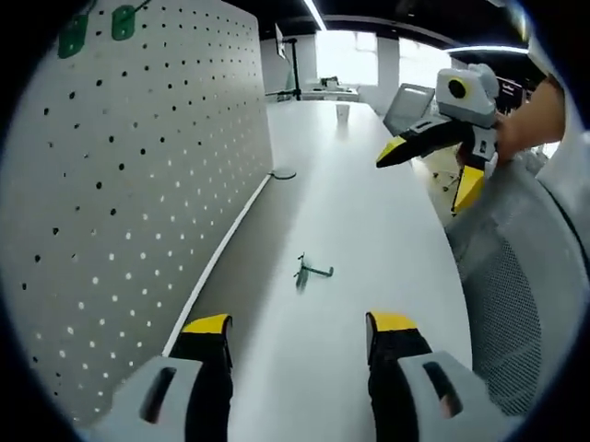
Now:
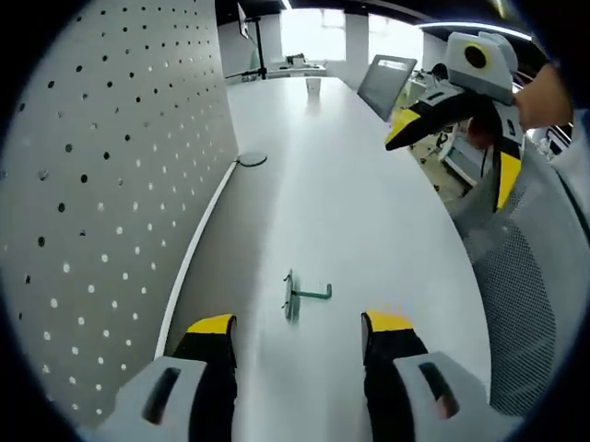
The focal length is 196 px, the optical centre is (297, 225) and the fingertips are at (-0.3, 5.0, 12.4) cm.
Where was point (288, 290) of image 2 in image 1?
[300, 264]
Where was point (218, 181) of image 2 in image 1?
[254, 188]
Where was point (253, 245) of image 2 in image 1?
[275, 244]
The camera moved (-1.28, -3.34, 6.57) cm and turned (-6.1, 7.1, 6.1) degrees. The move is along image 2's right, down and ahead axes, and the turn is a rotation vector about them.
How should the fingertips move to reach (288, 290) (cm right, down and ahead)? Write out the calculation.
Match in image 1: (300, 264)
Lens distortion: small
With the camera's turn undone = (300, 264) rotated by (6.1, -7.1, -6.1) degrees = (279, 244)
Shift in y = 244 - 290 = -46 px
Pixels from centre = 244 - 225 = 19 px
Depth = (focal length * move down - pixels from centre * move ahead) / shift = (196 * (-3.34) - 19 * 6.57) / (-46) = (-654.64 - 124.83) / (-46) = -779.47 / (-46) = 16.9 cm
Right of the camera ≈ -0.9 cm
Down from the camera ≈ 5.9 cm
From the fingertips = (right, down, depth) - fingertips = (-0.9, 5.9, 16.9) - (-0.3, 5.0, 12.4) = (-0.6, 0.9, 4.5) cm
Is that point where the fingertips would close? no
